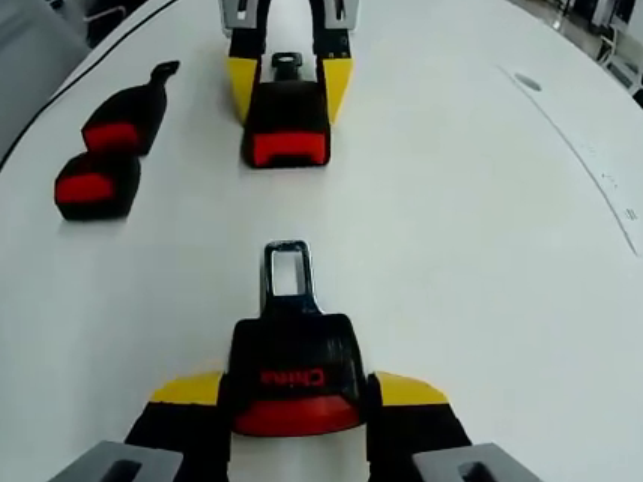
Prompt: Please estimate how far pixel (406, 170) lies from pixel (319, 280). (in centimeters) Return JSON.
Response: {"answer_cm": 10.3}

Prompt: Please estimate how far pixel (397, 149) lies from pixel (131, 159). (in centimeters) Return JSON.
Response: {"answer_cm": 18.4}

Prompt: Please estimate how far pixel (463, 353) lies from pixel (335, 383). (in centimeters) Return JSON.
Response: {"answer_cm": 7.7}

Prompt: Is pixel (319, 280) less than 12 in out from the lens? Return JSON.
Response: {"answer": true}

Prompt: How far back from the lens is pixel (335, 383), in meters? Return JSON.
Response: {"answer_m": 0.105}

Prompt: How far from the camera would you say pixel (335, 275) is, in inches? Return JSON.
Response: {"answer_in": 6.4}

